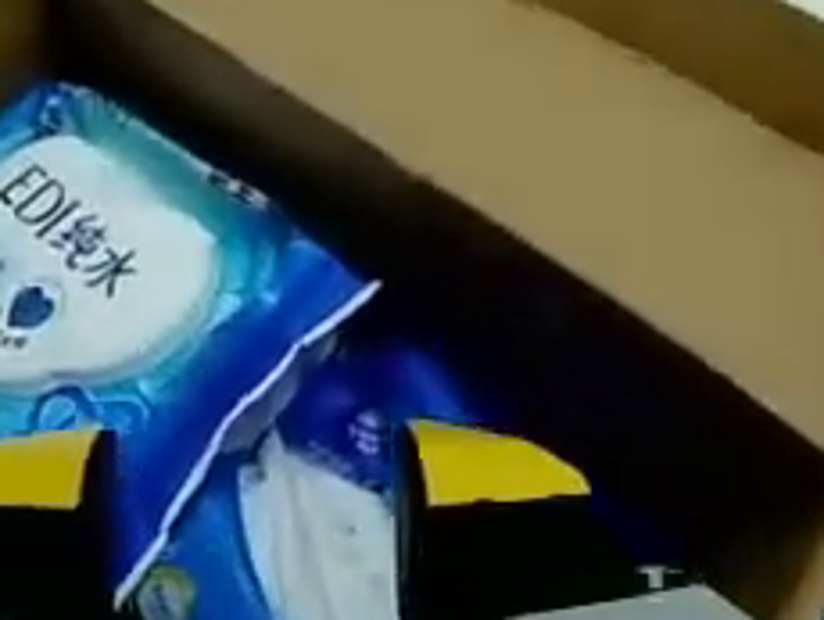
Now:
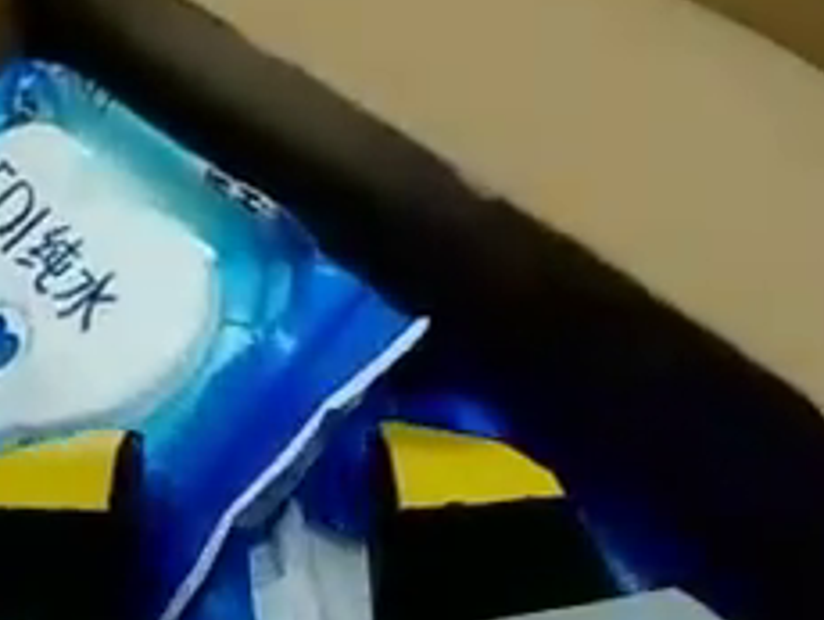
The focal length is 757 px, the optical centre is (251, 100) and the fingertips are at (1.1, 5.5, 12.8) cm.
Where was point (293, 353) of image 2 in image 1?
[274, 309]
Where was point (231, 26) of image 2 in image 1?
[238, 60]
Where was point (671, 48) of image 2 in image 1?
[597, 87]
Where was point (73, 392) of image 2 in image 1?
[99, 345]
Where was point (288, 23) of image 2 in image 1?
[283, 57]
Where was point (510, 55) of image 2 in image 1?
[457, 89]
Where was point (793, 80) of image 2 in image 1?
[707, 112]
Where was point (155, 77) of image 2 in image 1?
[166, 97]
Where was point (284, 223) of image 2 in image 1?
[271, 212]
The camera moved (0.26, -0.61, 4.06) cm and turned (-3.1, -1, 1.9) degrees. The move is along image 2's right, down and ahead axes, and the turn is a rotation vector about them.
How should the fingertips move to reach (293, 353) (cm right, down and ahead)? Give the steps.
In image 1: (274, 309)
Lens distortion: small
With the camera's turn undone = (274, 309) rotated by (3.1, 1, -1.9) degrees = (293, 265)
Parallax in y = 265 - 353 = -88 px
Pixels from centre = 265 - 100 = 165 px
Depth = (focal length × move down - pixels from centre × move ahead) / parallax = (757 × (-0.61) - 165 × 4.06) / (-88) = (-461.77 - 669.9) / (-88) = -1131.67 / (-88) = 12.9 cm
Right of the camera ≈ 0.7 cm
Down from the camera ≈ 4.5 cm
Offset = (right, down, depth) - fingertips = (0.7, 4.5, 12.9) - (1.1, 5.5, 12.8) = (-0.4, -1.0, 0.1) cm
Would the fingertips close on that exact spot? maybe
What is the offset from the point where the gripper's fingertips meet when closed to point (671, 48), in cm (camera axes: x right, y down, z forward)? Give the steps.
In image 1: (597, 87)
Lens distortion: too large to triangulate
Depth by eye ≈ 16.1 cm
Right of the camera ≈ 10.1 cm
Down from the camera ≈ -1.2 cm
Offset = (right, down, depth) - fingertips = (10.1, -1.2, 16.1) - (1.1, 5.5, 12.8) = (9.0, -6.7, 3.3) cm
Would the fingertips close on that exact spot? no
